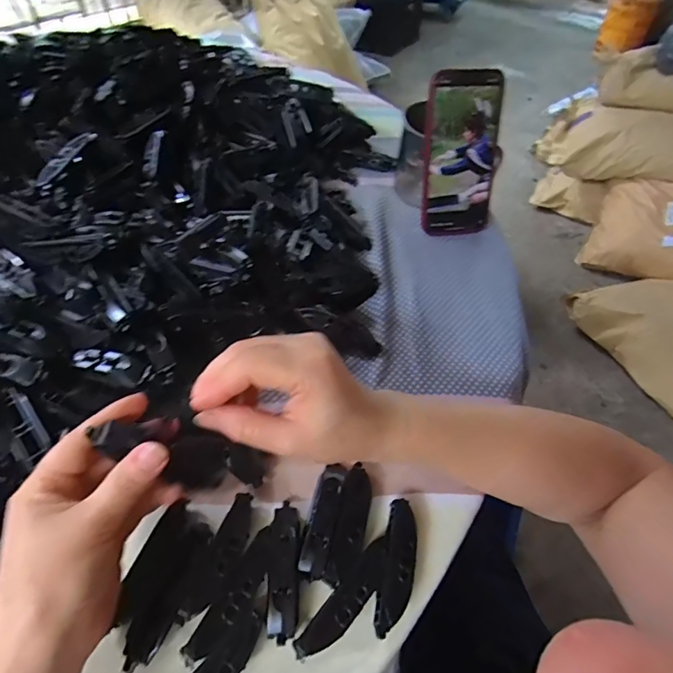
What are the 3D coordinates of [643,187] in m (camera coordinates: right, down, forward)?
(1.095, -0.531, 1.720)

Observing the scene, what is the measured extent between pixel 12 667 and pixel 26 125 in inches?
19.45

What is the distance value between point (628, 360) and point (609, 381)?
8.3cm

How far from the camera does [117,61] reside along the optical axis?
1.804 ft

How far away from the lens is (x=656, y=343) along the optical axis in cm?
131.3

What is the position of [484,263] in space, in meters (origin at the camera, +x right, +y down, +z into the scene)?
(0.154, -0.076, 0.502)

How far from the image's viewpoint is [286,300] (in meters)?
0.44

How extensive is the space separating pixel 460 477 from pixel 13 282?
360mm

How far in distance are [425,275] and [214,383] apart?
0.29 metres

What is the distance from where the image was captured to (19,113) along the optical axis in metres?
0.51

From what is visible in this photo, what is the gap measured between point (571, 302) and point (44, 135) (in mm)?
1466

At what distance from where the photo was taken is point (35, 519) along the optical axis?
0.767ft

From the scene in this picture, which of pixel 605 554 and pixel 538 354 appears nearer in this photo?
pixel 605 554

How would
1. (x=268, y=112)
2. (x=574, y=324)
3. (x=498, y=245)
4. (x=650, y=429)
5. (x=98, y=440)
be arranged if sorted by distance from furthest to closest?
1. (x=574, y=324)
2. (x=650, y=429)
3. (x=268, y=112)
4. (x=498, y=245)
5. (x=98, y=440)

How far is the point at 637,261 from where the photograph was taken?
1779 millimetres

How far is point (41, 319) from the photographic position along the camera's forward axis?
0.36 meters

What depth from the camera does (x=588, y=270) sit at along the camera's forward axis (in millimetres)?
1772

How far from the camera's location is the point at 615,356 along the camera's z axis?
1454 mm

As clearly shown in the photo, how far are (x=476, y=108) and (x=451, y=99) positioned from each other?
2.7cm

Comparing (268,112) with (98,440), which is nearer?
(98,440)

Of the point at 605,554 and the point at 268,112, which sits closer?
the point at 605,554

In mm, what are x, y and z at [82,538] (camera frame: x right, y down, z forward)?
(-122, 97, 231)

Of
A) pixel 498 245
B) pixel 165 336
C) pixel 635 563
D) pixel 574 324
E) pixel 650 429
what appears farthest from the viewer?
pixel 574 324
